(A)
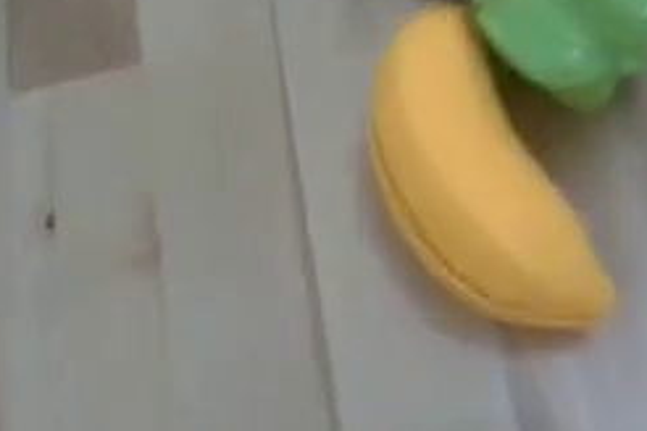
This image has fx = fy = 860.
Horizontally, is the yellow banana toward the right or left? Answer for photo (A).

Right.

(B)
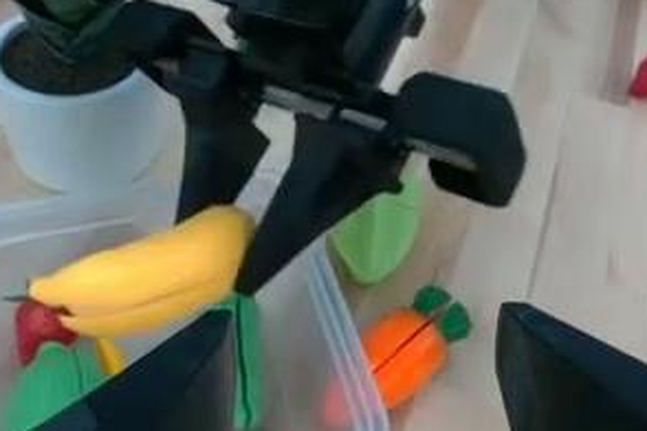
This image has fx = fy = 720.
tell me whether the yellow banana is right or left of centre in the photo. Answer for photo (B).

Left.

